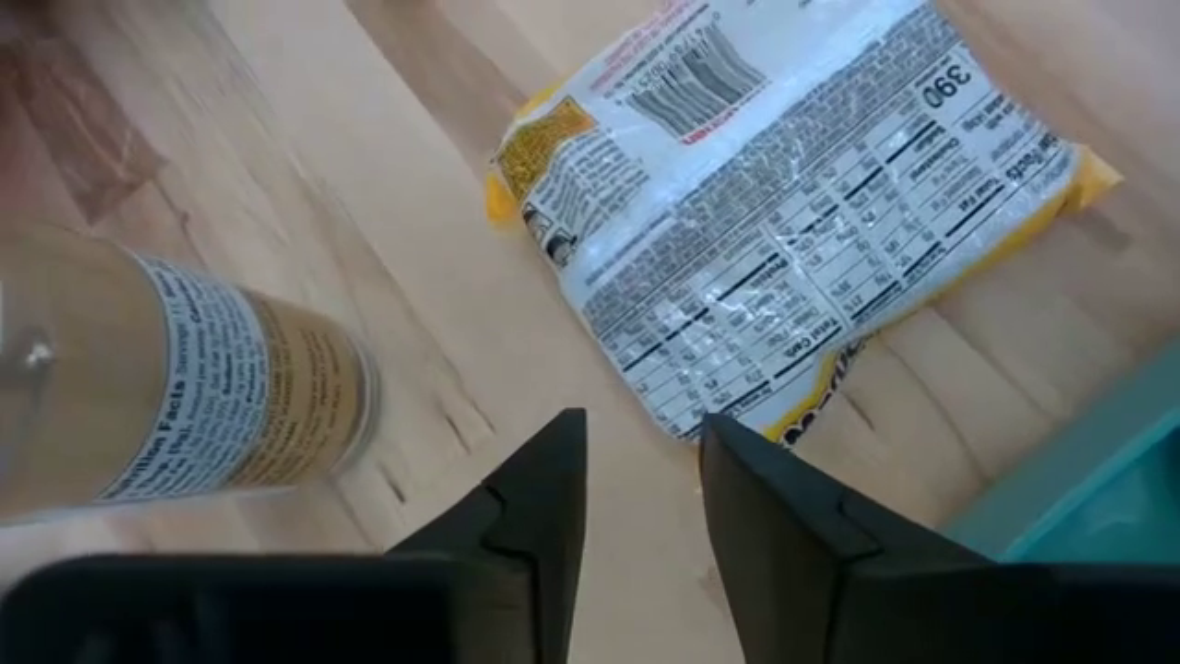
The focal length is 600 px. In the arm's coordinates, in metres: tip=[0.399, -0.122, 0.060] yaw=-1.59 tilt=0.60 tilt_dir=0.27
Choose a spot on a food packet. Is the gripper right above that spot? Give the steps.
Food packet: at (780, 165)
Spot straight below the gripper: (672, 447)
Error right in the image ≈ 0.029 m
Error up in the image ≈ 0.062 m
Image right, in the arm's axes = (cos(yaw), sin(yaw)) = (cos(-1.59), sin(-1.59)) = (-0.019, -1.000)
Image up, in the arm's axes = (-sin(yaw), cos(yaw)) = (1.000, -0.019)
Move = error right · image right + error up · image up = 0.029 · (-0.019, -1.000) + 0.062 · (1.000, -0.019) = (0.061, -0.030) m
New position = tip + move = (0.399, -0.122) + (0.061, -0.030) = (0.460, -0.152) m
Distance to move = √(0.061² + (-0.030)²) = 0.068 m
Lined up (within 0.02 m)? 0.068 ≥ 0.02, so no
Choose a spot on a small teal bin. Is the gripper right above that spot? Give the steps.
Small teal bin: at (1112, 526)
Spot straight below the gripper: (672, 447)
Error right in the image ≈ 0.108 m
Error up in the image ≈ -0.020 m
Image right, in the arm's axes = (cos(yaw), sin(yaw)) = (cos(-1.59), sin(-1.59)) = (-0.019, -1.000)
Image up, in the arm's axes = (-sin(yaw), cos(yaw)) = (1.000, -0.019)
Move = error right · image right + error up · image up = 0.108 · (-0.019, -1.000) + (-0.020) · (1.000, -0.019) = (-0.022, -0.108) m
New position = tip + move = (0.399, -0.122) + (-0.022, -0.108) = (0.377, -0.230) m
Distance to move = √((-0.022)² + (-0.108)²) = 0.110 m
Lined up (within 0.02 m)? 0.110 ≥ 0.02, so no
